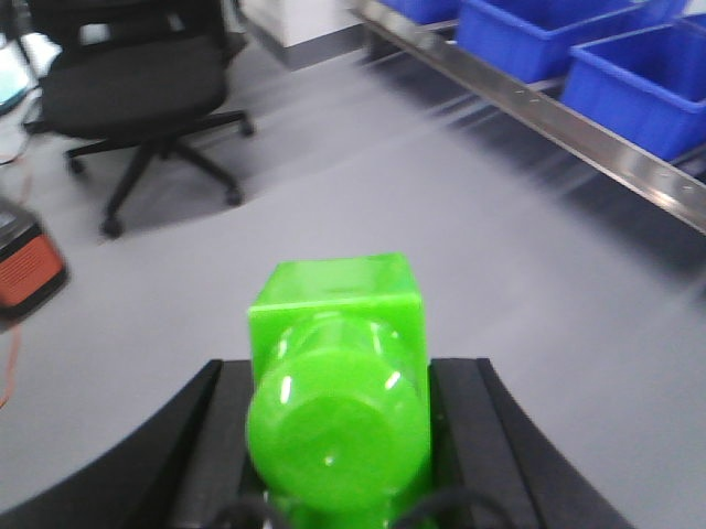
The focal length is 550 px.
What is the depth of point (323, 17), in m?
2.258
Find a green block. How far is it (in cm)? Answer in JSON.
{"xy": [339, 430], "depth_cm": 8.8}
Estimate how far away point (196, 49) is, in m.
1.656
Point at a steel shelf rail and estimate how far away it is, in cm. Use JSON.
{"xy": [638, 170], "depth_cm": 130.6}
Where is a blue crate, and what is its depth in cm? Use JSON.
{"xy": [525, 38], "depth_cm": 149.3}
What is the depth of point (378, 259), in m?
0.148
